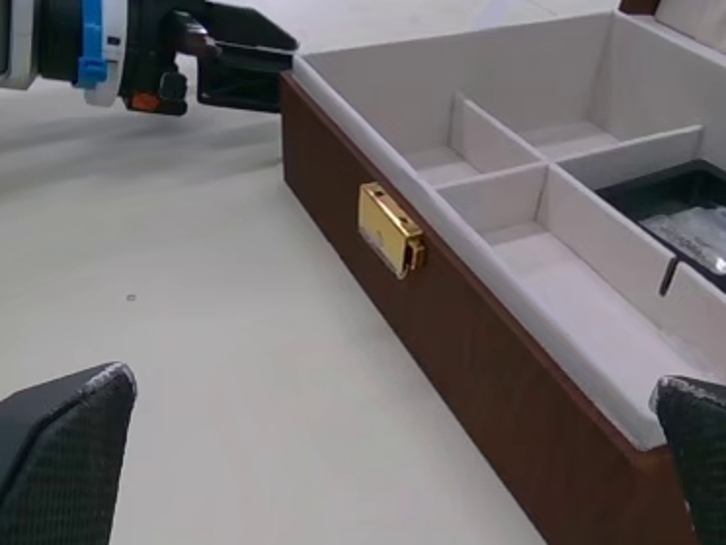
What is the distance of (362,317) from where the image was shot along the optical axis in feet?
0.902

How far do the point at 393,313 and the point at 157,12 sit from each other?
0.185 meters

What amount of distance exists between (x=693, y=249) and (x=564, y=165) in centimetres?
5.8

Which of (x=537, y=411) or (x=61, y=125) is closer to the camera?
(x=537, y=411)

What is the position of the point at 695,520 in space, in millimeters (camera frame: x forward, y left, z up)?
(93, -41, -31)

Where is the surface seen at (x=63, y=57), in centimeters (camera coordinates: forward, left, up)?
(34.2, 13.4, 9.5)

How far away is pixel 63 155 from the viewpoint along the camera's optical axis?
364mm

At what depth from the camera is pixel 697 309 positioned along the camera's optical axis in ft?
0.824

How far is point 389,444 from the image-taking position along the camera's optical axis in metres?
0.227

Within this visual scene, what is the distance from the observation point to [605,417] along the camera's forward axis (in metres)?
0.172

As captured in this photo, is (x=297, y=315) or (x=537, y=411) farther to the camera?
(x=297, y=315)

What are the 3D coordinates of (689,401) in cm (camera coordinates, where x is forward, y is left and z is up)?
(9.4, -4.0, -1.6)

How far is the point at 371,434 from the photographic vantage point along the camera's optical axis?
230 mm

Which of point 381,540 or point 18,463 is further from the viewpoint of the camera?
point 381,540

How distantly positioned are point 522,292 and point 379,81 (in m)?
0.168

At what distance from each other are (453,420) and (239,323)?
0.085 meters

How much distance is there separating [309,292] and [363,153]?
0.055 m

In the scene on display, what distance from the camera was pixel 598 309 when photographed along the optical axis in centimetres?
27.4

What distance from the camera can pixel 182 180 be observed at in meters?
0.349

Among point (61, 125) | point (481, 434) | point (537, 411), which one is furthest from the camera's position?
point (61, 125)

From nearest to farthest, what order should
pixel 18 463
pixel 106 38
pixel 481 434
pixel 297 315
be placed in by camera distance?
pixel 18 463
pixel 481 434
pixel 297 315
pixel 106 38

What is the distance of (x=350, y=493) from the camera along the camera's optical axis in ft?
0.695
